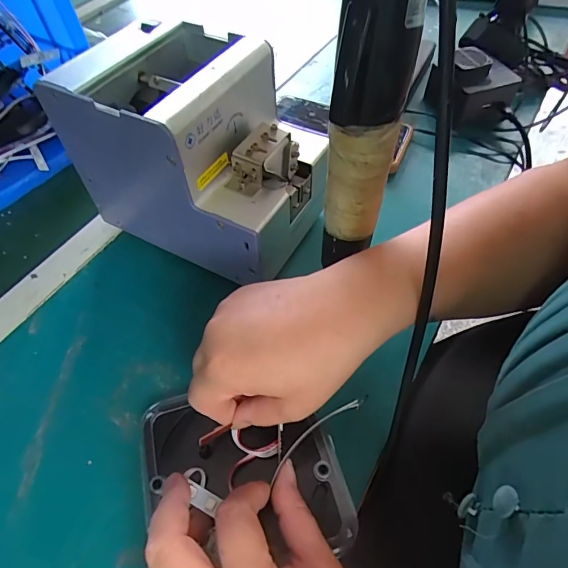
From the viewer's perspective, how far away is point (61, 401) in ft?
1.006

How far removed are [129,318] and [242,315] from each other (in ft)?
0.517

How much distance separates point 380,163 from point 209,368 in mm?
150

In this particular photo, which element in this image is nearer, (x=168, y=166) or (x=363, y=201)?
(x=363, y=201)

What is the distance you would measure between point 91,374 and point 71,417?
0.034m

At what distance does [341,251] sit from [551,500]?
17.8 cm

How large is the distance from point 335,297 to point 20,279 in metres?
0.317

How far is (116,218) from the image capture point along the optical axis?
0.383 metres

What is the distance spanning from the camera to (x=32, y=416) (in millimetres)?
301

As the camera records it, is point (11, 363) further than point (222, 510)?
Yes

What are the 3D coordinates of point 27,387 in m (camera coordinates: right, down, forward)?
(-0.195, 0.079, 0.314)

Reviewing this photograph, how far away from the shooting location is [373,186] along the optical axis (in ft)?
0.813

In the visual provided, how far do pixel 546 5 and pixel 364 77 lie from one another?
0.686 meters

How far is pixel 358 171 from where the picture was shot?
0.786 feet

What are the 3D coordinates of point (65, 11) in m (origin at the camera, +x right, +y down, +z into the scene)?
(-0.218, -0.273, 0.411)

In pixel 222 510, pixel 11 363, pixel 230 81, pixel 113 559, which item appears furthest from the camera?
pixel 11 363

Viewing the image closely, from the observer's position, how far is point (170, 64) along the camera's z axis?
0.364m

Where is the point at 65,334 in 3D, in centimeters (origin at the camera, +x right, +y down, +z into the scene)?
(-17.8, 4.1, 33.5)

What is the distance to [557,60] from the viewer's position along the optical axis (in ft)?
1.747

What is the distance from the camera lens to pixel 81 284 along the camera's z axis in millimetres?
366

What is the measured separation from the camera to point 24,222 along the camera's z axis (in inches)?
17.36

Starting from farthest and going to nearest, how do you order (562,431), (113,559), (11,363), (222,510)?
(11,363) > (113,559) > (222,510) > (562,431)

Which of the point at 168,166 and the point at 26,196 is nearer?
the point at 168,166
